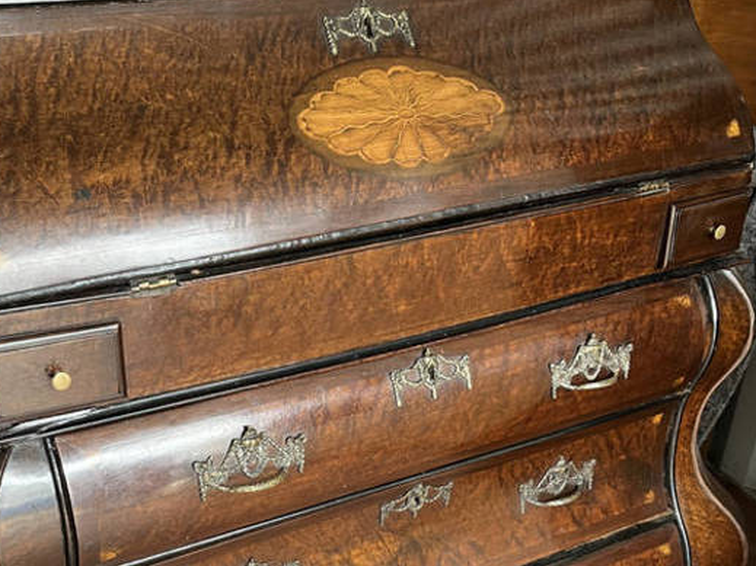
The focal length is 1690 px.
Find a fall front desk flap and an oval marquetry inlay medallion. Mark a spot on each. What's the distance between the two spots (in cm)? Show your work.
Fall front desk flap: pixel (299, 115), depth: about 162.0 cm
Oval marquetry inlay medallion: pixel (398, 117), depth: about 165.5 cm
Offset across the image: about 9.7 cm
Depth offset = 165.5 - 162.0 = 3.5 cm
Total distance = sqrt(offset across the image^2 + depth offset^2) = sqrt(9.7^2 + 3.5^2) = 10.3 cm
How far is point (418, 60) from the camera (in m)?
1.687
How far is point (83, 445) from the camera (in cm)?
157.5
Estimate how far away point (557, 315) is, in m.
1.815
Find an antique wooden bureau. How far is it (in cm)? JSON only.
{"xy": [303, 367], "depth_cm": 166.3}
